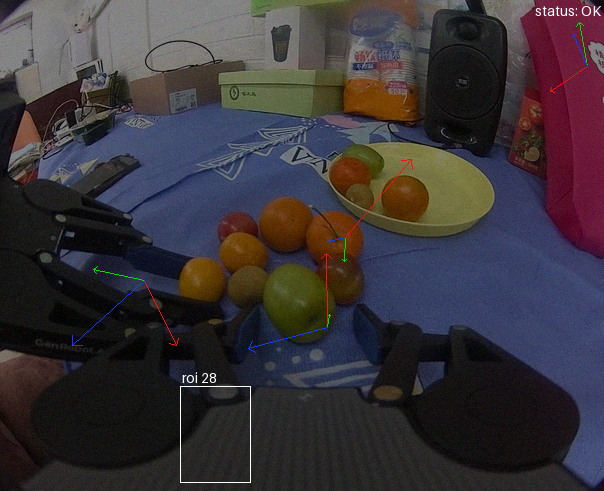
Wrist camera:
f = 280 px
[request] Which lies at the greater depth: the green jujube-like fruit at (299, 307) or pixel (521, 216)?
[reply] The farther one is pixel (521, 216).
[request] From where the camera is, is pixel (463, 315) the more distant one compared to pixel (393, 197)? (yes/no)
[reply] no
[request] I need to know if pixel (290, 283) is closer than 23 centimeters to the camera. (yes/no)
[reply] yes
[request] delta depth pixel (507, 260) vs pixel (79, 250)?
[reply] Looks like 6.0 centimeters.
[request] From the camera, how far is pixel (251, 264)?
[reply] Its depth is about 18.1 centimeters.
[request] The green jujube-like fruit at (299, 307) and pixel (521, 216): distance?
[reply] Estimated: 27.2 centimeters.
